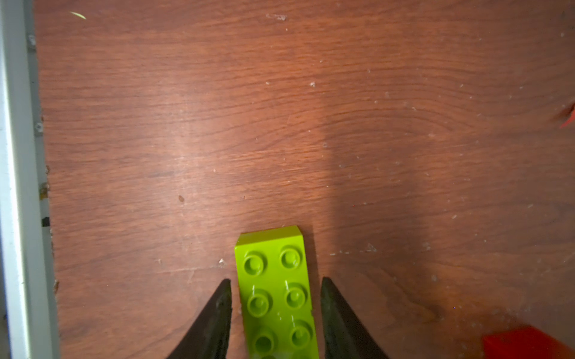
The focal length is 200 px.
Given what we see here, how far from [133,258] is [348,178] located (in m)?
0.117

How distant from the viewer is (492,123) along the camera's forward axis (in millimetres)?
111

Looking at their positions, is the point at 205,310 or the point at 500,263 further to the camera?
the point at 500,263

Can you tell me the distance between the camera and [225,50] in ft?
0.339

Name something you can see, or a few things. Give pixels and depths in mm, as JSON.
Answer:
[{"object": "oblong lime green brick", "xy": [277, 306], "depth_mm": 90}]

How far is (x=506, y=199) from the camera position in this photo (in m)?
0.113

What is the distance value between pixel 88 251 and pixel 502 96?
0.233m

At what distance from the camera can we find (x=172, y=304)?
0.339 feet

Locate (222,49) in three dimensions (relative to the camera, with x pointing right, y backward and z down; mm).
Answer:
(-28, -103, -60)

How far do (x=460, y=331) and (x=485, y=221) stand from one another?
5.9cm

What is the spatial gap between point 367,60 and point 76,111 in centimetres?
15.0

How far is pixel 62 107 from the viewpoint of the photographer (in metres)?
0.100

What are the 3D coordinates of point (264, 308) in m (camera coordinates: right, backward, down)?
(-0.006, -0.088, 0.054)

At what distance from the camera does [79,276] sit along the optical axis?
101mm

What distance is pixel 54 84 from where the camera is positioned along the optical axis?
0.099 meters

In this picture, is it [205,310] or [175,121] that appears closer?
[205,310]

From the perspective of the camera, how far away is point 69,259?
0.331ft
